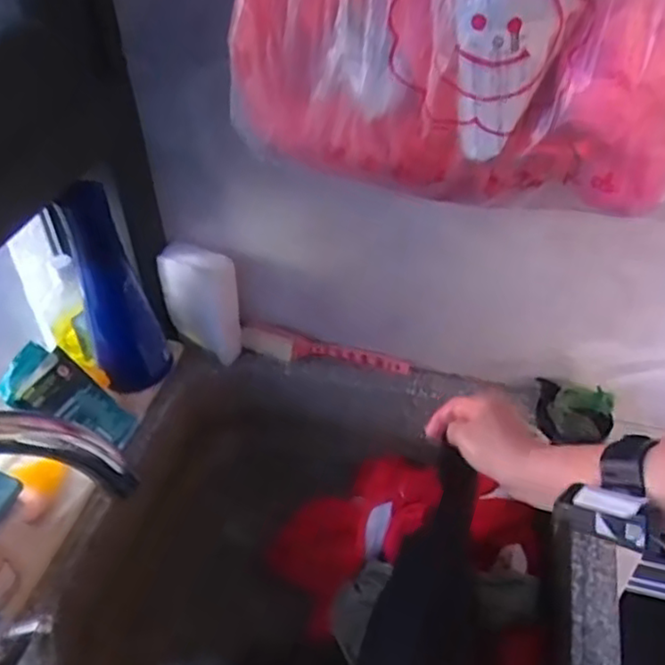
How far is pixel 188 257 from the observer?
0.799 meters

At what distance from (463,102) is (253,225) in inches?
15.88

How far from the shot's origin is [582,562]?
0.661 m

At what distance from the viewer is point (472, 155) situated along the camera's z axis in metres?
0.436

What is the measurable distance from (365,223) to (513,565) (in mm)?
401

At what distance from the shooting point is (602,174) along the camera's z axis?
0.431m

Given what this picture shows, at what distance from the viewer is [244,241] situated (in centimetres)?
79.9

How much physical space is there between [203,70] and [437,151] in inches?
11.47

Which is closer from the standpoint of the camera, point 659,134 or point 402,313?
point 659,134

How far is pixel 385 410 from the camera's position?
85.7 centimetres

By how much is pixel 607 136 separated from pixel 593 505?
0.260 m

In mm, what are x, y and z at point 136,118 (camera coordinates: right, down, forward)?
(-206, -226, 706)

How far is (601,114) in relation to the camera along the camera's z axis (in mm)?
397

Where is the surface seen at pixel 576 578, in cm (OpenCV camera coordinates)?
(23.6, 23.7, 65.1)

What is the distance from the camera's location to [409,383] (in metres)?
0.817

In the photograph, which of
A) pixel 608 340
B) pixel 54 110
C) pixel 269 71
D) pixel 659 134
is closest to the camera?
pixel 659 134

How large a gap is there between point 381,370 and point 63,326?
0.385 meters

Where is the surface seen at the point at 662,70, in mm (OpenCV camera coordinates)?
(203, -161, 409)

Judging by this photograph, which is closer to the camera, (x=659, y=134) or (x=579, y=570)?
(x=659, y=134)

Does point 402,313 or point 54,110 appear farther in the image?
point 402,313

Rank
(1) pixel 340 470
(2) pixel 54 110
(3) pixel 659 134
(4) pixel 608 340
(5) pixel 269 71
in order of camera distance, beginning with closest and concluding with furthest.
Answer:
(3) pixel 659 134
(5) pixel 269 71
(2) pixel 54 110
(4) pixel 608 340
(1) pixel 340 470

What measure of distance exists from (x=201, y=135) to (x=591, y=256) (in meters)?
0.415

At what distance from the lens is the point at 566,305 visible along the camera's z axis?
0.731 meters
